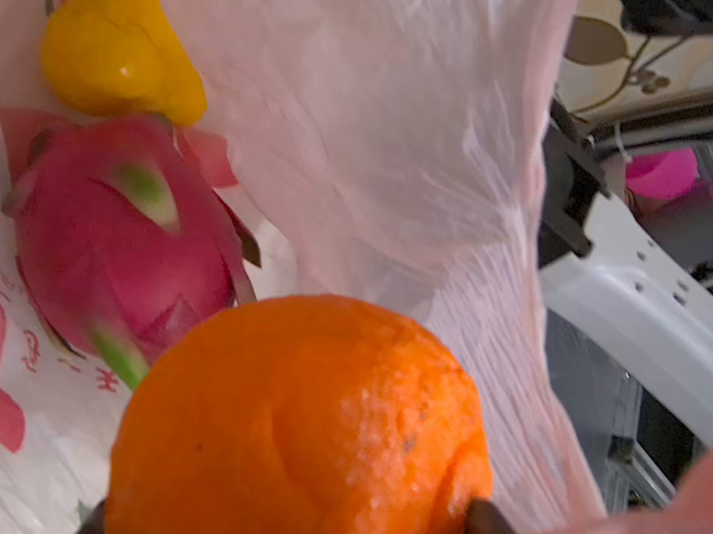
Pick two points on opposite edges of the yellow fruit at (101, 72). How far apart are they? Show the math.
Physical size ≈ 6.2 cm
Edge pixels: (55, 96), (175, 34)
Size in pixels = sqrt((175 - 55)^2 + (96 - 34)^2) = 135 px
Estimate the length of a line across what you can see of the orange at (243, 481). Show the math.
Physical size ≈ 5.7 cm
Edge pixels: (105, 526), (480, 405)
Size in pixels = sqrt((480 - 105)^2 + (526 - 405)^2) = 394 px
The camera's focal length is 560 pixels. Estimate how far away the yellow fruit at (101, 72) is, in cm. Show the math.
Distance from the camera = focal length * physical size / size in pixels = 560 * 6.2 / 135 = 25.7 cm
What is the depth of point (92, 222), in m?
0.210
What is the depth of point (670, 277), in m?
0.307
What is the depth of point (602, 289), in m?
0.286
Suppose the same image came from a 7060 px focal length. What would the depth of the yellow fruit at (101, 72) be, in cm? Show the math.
Distance from the camera = focal length * physical size / size in pixels = 7060 * 6.2 / 135 = 324.2 cm
